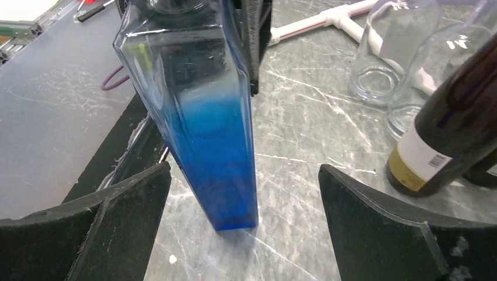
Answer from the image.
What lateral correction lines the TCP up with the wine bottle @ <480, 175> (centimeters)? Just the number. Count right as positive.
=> 29.8
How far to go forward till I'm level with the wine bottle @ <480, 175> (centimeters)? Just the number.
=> 9.2
